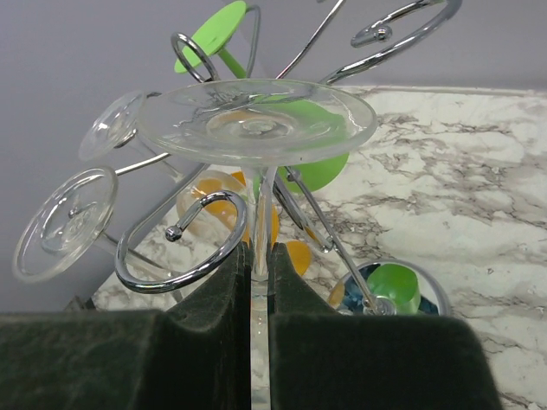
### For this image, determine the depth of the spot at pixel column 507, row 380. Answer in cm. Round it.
Looks like 3 cm.

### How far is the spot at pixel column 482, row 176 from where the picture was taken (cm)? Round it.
Roughly 45 cm from the viewpoint.

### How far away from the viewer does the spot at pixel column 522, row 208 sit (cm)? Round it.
Close to 40 cm.

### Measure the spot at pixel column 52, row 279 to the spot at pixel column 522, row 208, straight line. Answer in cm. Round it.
Around 87 cm.

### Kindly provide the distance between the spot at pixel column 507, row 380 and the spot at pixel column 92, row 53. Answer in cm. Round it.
roughly 81 cm

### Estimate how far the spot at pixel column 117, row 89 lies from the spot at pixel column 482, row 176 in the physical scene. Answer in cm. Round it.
roughly 70 cm

